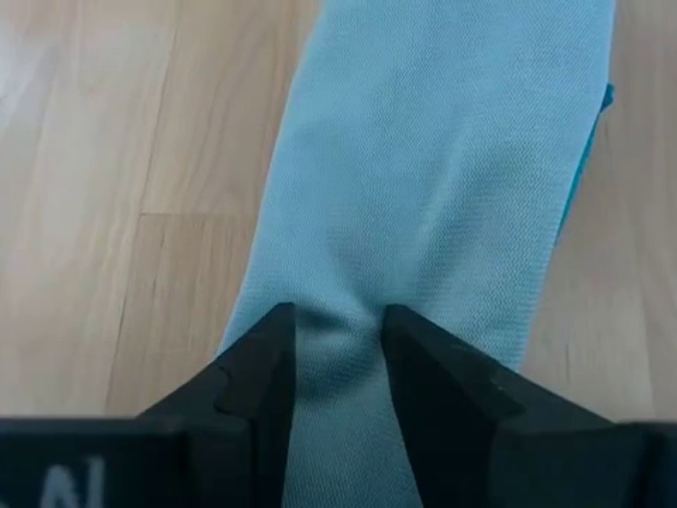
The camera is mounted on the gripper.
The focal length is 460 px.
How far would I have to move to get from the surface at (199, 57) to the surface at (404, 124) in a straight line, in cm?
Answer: about 8.0 cm
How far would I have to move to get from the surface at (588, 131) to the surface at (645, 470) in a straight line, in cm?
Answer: about 10.4 cm
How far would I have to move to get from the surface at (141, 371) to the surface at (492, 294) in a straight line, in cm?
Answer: about 9.8 cm
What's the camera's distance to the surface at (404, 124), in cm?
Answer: about 12.8 cm
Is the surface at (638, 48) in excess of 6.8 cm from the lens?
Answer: yes
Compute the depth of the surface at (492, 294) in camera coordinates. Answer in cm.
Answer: about 11.5 cm
